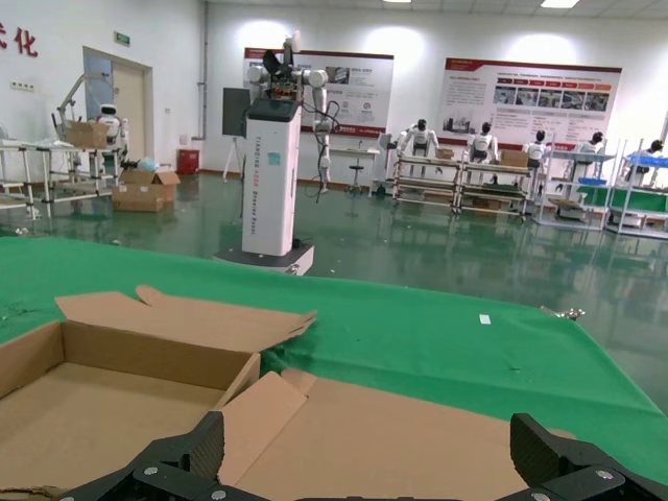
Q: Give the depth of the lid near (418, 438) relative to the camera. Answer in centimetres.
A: 39.8
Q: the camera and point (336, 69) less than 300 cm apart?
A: no
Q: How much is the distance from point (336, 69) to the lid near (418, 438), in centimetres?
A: 674.9
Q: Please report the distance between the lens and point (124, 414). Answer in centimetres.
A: 40.8
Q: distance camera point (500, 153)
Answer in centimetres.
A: 614.4
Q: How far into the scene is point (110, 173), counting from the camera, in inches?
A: 204.7
